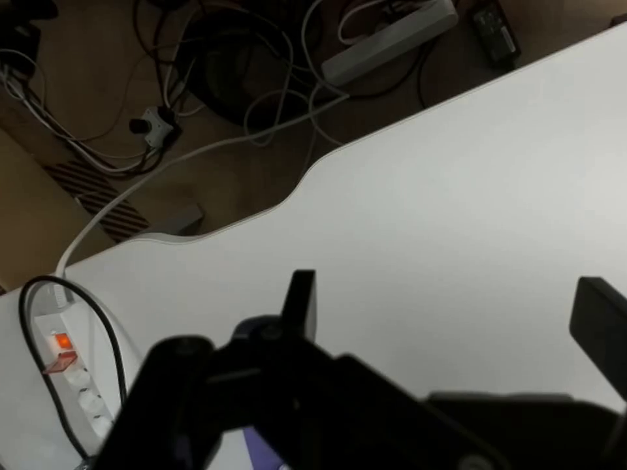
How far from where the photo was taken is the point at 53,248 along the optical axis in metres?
1.224

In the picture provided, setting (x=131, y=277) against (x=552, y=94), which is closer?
(x=552, y=94)

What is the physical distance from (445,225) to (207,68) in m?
1.059

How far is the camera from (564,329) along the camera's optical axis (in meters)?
0.446

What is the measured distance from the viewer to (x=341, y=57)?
44.44 inches

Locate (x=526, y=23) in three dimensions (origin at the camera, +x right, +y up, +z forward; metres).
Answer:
(0.480, 0.478, 1.046)

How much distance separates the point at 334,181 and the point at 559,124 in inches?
8.11

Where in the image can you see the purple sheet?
[262, 450]

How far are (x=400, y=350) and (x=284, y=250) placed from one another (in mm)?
166

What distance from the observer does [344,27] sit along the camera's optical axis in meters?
1.161

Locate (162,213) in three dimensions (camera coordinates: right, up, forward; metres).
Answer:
(-0.461, 0.067, 1.527)

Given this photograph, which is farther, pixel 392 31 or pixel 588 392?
pixel 392 31

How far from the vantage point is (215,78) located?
1.324 m

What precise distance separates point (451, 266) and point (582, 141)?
161 mm

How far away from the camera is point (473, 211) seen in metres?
0.433

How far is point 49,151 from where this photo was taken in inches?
61.58

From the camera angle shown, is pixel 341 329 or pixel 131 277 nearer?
pixel 341 329

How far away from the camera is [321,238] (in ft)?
1.618
